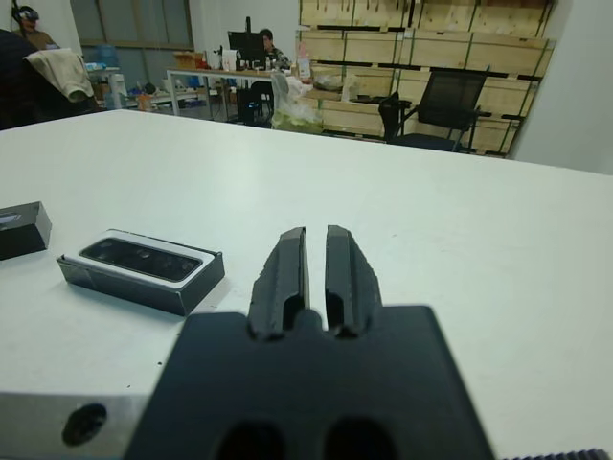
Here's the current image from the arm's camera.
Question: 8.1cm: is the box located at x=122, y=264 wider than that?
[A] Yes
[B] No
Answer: B

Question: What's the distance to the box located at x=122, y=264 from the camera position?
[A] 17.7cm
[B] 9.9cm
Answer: A

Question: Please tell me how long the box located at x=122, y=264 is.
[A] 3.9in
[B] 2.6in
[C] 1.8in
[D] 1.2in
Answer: A

